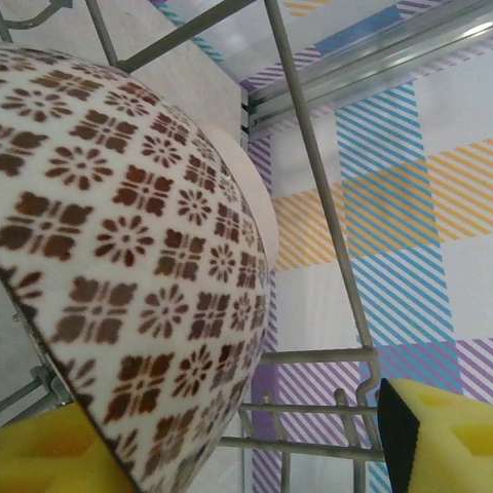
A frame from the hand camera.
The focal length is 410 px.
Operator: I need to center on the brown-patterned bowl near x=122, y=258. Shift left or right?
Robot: left
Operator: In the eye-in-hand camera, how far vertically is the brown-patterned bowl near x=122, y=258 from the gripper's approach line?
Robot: 1.9 in up
